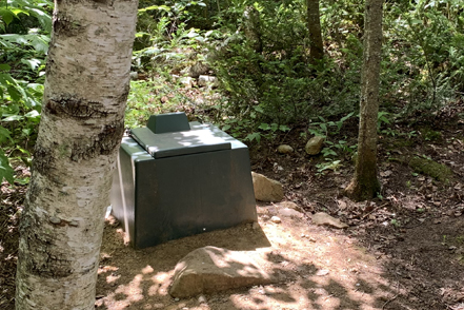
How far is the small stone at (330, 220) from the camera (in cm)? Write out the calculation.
Edges: (311, 220), (348, 226)
True span ≈ 33.0 cm
Span in the image = √((348 − 311)² + (226 − 220)²) = 37 px
Focal length ≈ 580 px
Distance from the camera = focal length × true span / span in the image = 580 × 33.0 / 37 = 517.3 cm
